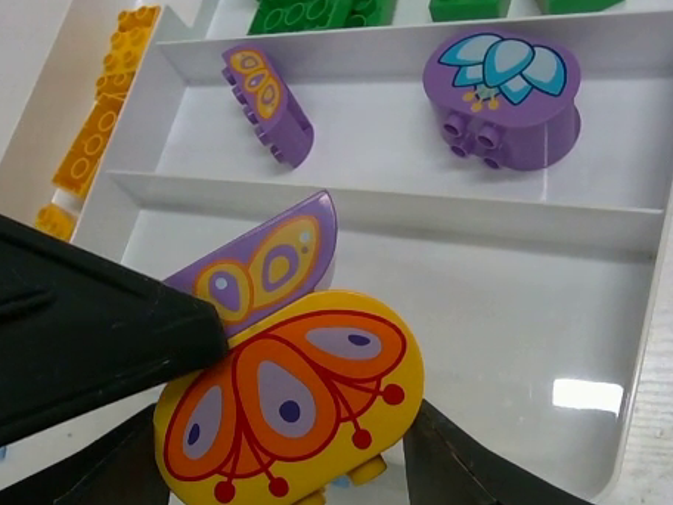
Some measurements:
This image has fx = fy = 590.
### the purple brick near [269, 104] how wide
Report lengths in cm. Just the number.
2.5

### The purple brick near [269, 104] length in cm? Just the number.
6.7

